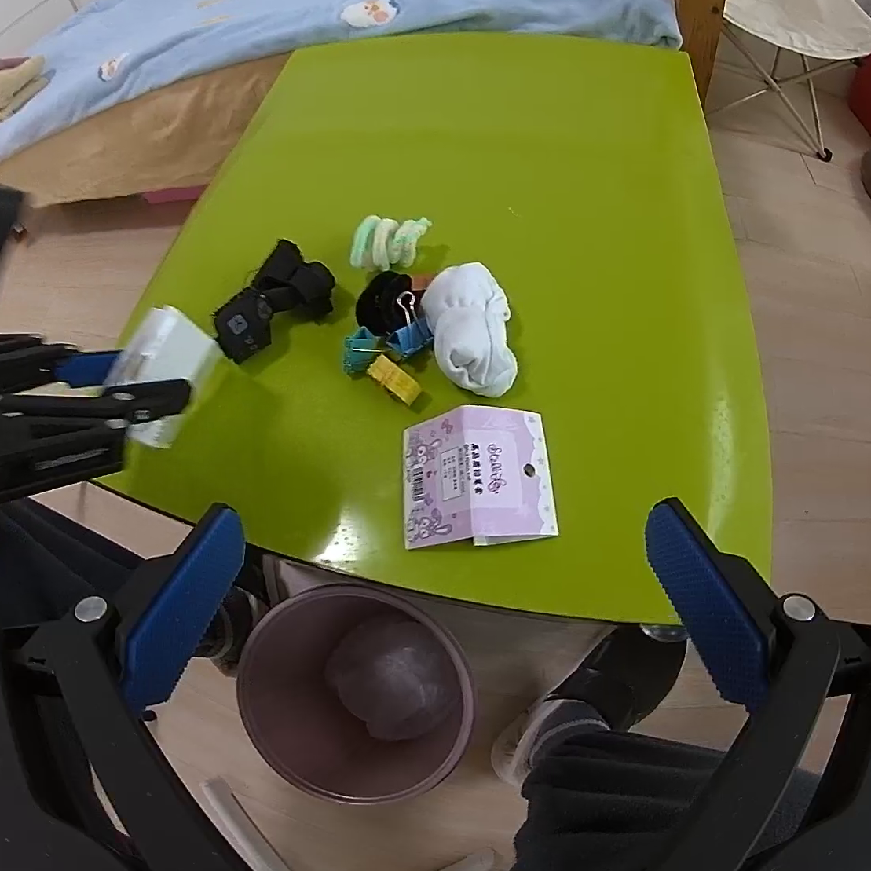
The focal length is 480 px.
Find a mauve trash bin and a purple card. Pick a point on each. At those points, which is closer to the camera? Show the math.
Mauve trash bin: at (285, 688), depth ≈ 39.9 cm
Purple card: at (481, 480), depth ≈ 21.2 cm
Comparison: 21.2 < 39.9
Answer: purple card
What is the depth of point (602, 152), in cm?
34.8
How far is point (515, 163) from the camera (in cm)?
34.8
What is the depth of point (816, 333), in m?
0.653
